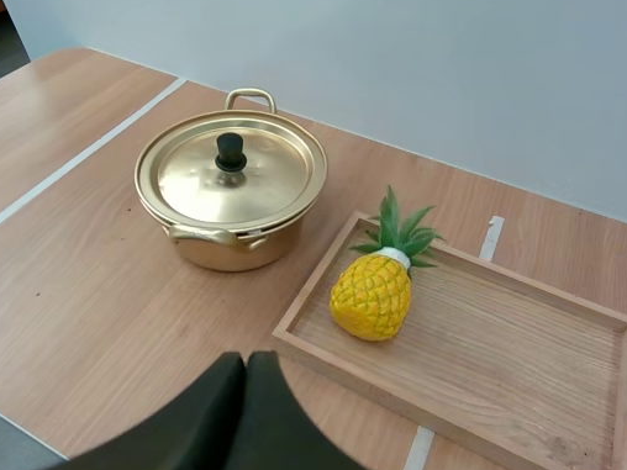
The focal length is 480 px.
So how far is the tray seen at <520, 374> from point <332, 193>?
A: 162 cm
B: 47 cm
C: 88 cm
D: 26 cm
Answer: D
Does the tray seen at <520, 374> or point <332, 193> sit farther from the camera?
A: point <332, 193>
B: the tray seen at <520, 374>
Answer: A
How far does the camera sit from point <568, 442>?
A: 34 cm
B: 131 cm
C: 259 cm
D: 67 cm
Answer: A
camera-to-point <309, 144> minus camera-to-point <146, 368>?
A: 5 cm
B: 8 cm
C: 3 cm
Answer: B
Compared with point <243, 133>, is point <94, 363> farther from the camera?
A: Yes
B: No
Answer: B
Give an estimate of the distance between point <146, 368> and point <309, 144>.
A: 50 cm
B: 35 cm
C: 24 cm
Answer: C
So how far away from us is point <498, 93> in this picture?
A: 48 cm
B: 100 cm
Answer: A
